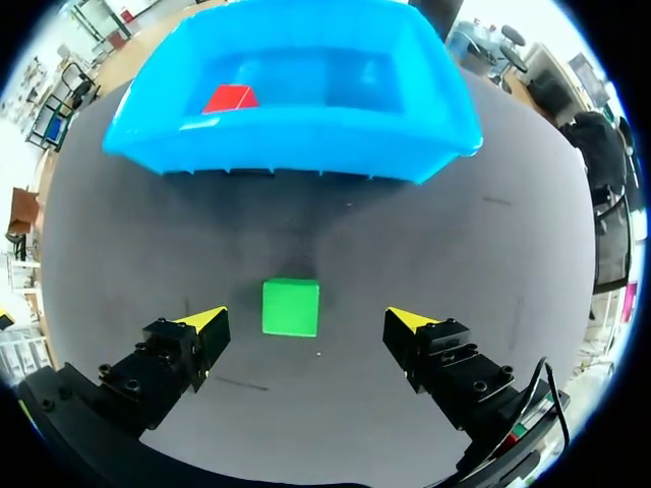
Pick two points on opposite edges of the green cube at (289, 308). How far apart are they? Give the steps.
Actual span ~ 3.1 cm
Endpoints: (261, 308), (319, 308)
Apparent span = 319 - 261 = 58 px
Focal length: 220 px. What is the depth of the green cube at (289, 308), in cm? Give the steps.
Depth = focal length * actual span / apparent span = 220 * 3.1 / 58 = 11.8 cm
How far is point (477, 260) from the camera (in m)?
0.14
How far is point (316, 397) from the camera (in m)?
0.13
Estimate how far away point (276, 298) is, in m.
0.11
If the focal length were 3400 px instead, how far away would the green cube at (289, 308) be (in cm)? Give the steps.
Depth = focal length * actual span / apparent span = 3400 * 3.1 / 58 = 181.7 cm
